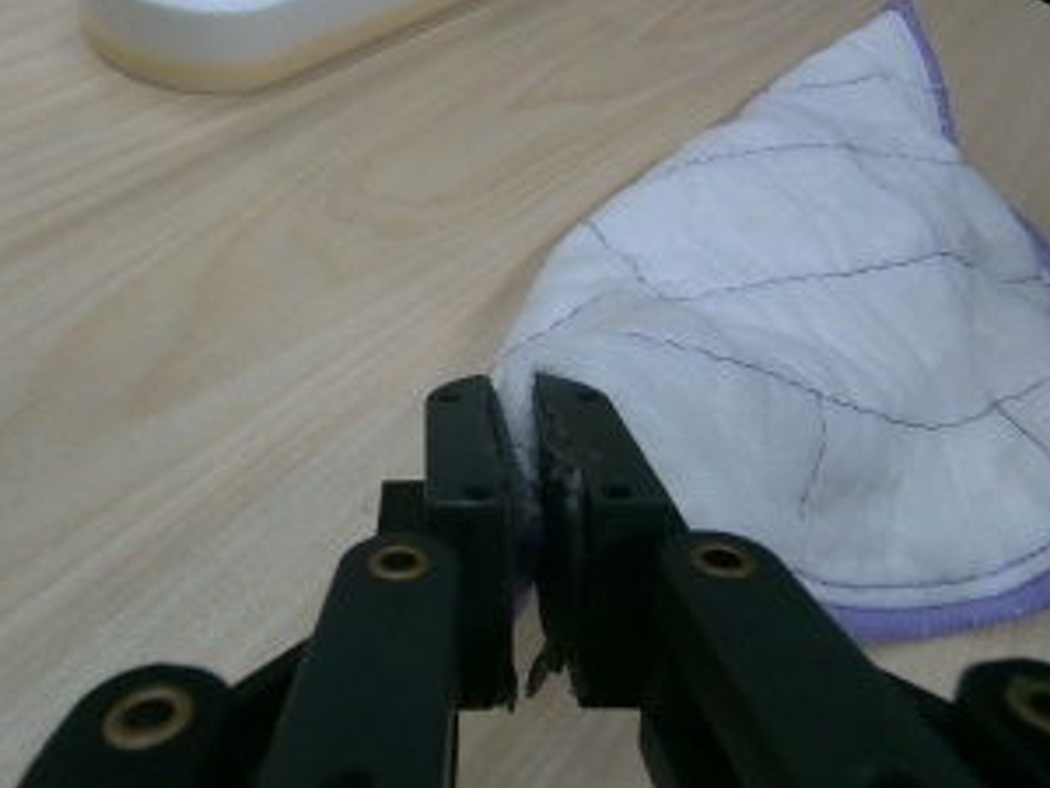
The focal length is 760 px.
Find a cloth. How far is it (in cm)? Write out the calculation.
Position in the image: (897, 411)
Endpoints: (668, 163), (980, 624)
Size in the image = √((980 - 668)² + (624 - 163)²) = 557 px
Actual size ≈ 13.8 cm
Depth = focal length × actual size / size in the image = 760 × 13.8 / 557 = 18.8 cm
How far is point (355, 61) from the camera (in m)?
0.243
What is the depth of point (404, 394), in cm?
16.9
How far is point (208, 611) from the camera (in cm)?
13.2
